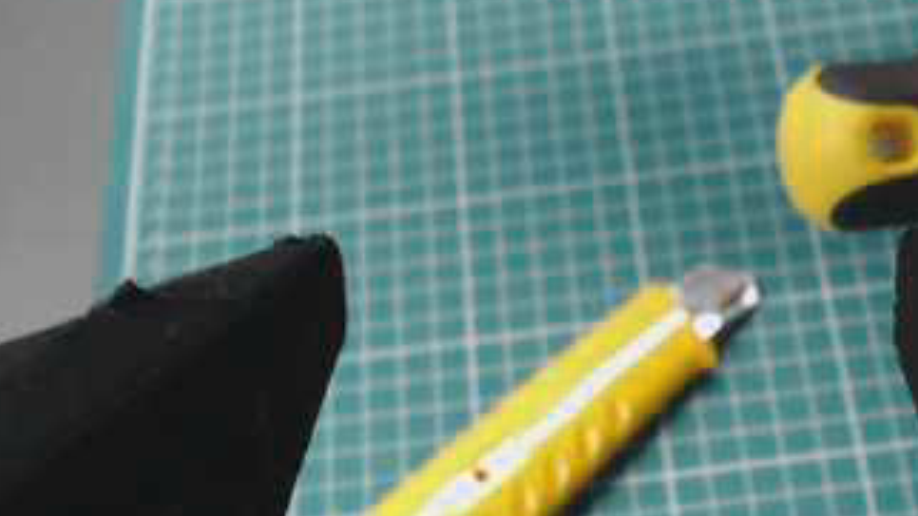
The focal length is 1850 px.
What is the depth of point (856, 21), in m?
0.555
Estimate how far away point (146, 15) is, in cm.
58.8
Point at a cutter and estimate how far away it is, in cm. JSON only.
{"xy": [551, 457], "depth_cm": 46.0}
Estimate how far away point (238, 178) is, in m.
0.543
